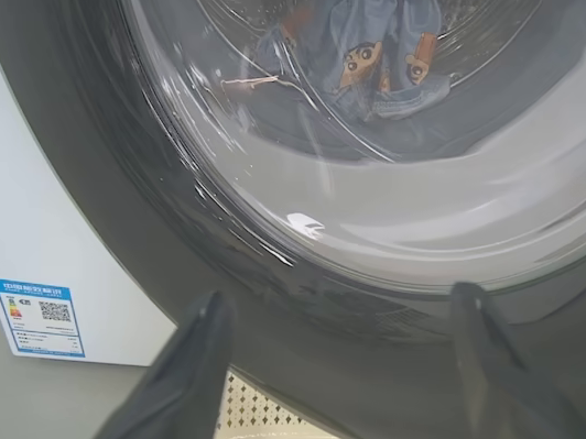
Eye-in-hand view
closest between the spot at (509,69) and the spot at (3,299): The spot at (509,69)
viewer distance to the spot at (34,186): 16.1 inches
closer to viewer the spot at (93,291) vs the spot at (332,78): The spot at (332,78)
the spot at (51,371) camera range: 21.8 inches
the spot at (56,298) depth estimate: 19.3 inches
